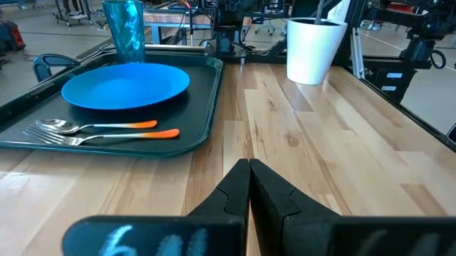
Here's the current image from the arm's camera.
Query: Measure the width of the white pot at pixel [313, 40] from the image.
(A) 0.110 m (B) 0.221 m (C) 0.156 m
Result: A
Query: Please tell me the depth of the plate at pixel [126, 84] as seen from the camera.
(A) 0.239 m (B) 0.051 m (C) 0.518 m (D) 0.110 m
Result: C
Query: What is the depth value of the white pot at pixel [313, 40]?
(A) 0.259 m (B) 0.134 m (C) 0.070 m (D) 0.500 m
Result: D
